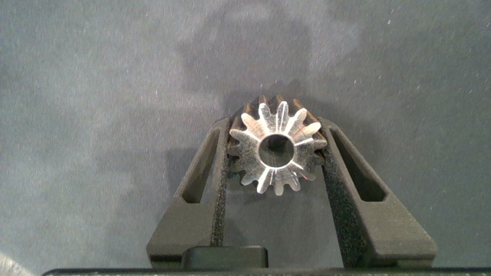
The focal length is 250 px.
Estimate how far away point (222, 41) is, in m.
0.115
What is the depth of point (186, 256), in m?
0.060
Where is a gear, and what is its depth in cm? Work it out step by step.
Position in the image: (266, 156)
Edge pixels: (230, 140), (316, 149)
Size in the image = √((316 - 230)² + (149 - 140)²) = 86 px
Physical size ≈ 3.6 cm
Distance from the camera = focal length · physical size / size in the image = 250 · 3.6 / 86 = 10.5 cm
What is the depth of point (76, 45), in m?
0.119
